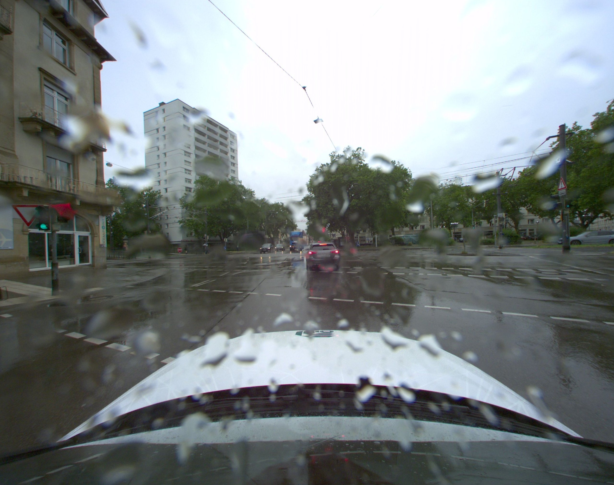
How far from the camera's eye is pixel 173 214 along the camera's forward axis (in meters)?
72.1

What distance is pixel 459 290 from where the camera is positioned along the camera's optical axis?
642cm

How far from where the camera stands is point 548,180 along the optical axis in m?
52.0

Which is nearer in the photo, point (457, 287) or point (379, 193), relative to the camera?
point (457, 287)

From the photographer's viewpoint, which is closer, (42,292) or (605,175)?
(42,292)

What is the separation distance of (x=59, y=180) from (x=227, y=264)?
24531 millimetres

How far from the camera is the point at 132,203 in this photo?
63.6 metres

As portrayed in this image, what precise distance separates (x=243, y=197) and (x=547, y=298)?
67216 mm

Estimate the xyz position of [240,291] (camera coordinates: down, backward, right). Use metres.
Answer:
(1.53, -7.44, -2.11)

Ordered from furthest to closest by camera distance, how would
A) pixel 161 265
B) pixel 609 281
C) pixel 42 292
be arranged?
pixel 161 265 > pixel 42 292 > pixel 609 281

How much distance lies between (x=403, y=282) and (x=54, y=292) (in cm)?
1231

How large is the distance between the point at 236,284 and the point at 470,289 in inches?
301

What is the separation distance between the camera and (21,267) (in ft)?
39.7

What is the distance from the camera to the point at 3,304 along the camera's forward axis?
271 inches

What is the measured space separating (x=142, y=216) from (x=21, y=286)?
6895cm

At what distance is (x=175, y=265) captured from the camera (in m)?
30.2

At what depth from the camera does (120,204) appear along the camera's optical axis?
688 inches

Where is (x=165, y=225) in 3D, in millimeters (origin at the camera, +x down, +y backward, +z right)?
(-5302, -73807, -44235)

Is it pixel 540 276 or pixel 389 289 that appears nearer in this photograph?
pixel 389 289

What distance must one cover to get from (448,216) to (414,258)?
2059 inches

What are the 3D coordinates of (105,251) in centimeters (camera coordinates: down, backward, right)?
(68, -1702, -1444)

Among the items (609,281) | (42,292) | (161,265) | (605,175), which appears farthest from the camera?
(605,175)

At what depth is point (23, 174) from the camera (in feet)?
38.2
